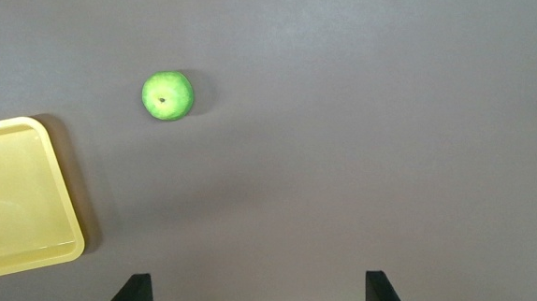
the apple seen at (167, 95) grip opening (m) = 0.078
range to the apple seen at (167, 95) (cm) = 54.8
